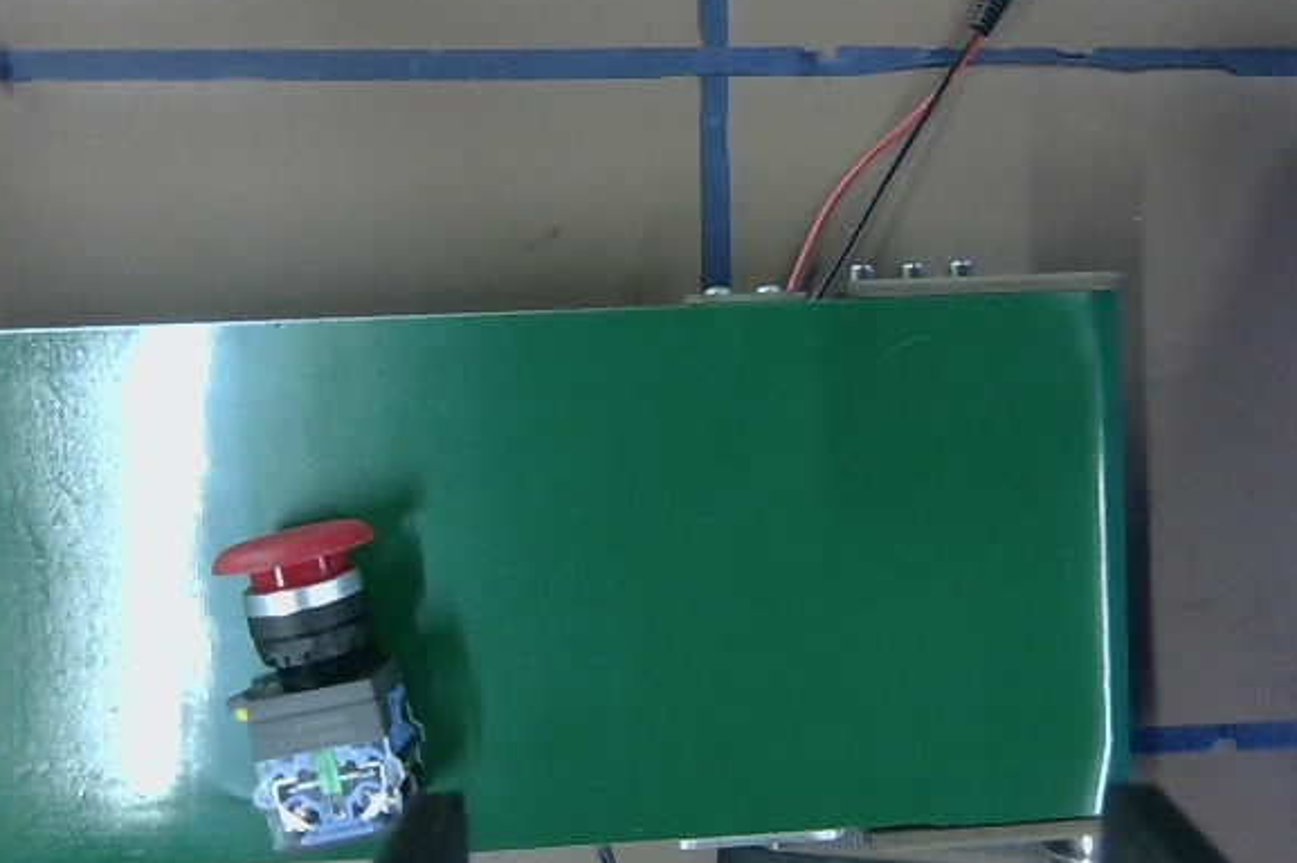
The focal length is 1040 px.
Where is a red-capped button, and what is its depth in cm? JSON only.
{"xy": [295, 558], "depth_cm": 27.1}
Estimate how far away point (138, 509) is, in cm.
28.3
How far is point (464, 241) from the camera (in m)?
0.352
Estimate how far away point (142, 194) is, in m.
0.345
